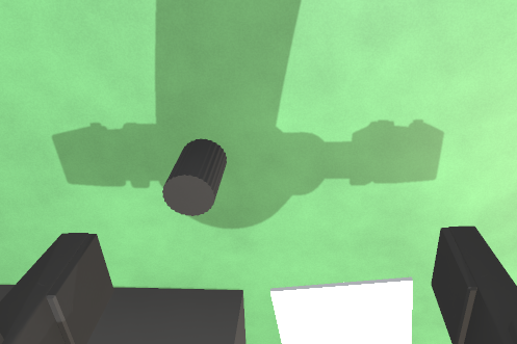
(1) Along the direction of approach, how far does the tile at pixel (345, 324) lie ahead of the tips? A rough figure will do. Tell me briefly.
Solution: The tile at pixel (345, 324): 8 centimeters.
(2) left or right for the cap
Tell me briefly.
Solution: For the cap, it's left.
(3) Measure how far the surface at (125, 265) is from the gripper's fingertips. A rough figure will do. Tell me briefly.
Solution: 15 centimeters away.
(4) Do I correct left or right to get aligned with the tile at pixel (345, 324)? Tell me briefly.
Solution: That's right.
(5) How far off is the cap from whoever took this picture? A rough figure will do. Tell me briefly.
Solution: Somewhere near 16 centimeters.
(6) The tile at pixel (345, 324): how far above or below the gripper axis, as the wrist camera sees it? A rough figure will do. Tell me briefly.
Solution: 14 centimeters down in the tool frame.
